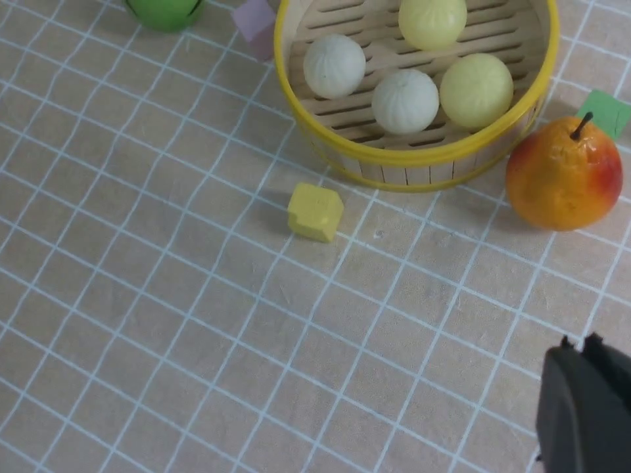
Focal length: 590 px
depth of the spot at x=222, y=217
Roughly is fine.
55 centimeters
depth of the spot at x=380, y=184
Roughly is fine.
50 centimeters
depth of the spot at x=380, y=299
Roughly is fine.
48 centimeters
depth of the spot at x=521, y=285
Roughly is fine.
46 centimeters
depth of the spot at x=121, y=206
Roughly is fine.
58 centimeters
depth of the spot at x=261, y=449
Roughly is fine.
47 centimeters
